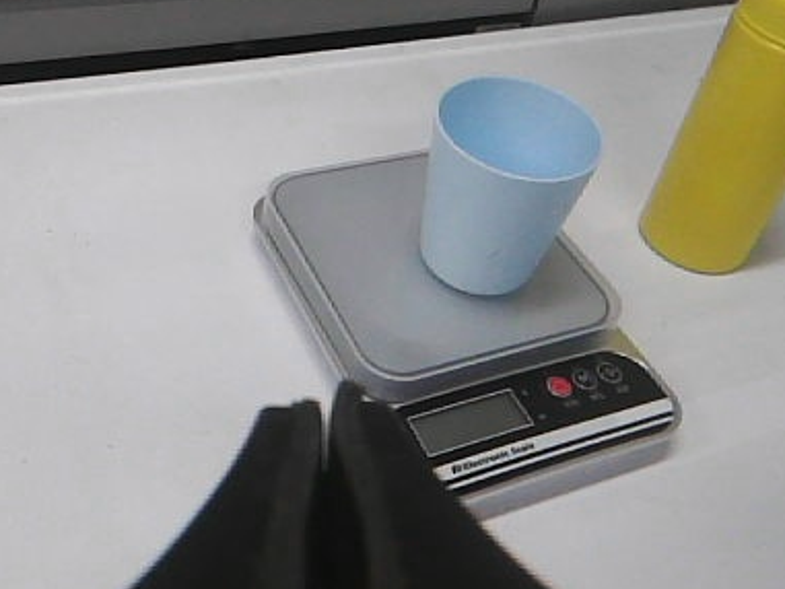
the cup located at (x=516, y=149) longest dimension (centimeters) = 10.1
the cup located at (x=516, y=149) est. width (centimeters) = 6.5
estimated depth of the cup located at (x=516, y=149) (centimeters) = 48.1
